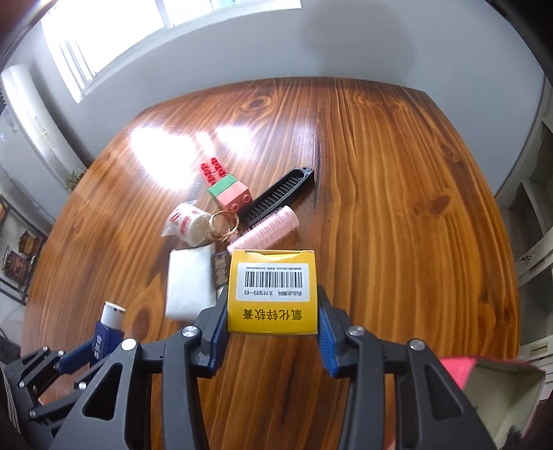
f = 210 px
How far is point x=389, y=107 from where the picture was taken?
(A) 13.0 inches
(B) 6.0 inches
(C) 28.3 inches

A

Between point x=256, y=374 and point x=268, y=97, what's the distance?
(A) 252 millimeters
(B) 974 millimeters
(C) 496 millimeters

C

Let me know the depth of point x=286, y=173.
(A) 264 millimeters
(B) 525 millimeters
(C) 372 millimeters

A

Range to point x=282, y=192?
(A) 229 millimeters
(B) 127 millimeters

A

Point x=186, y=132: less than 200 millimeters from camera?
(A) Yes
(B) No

B

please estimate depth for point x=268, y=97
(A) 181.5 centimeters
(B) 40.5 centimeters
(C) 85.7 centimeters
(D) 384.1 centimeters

B

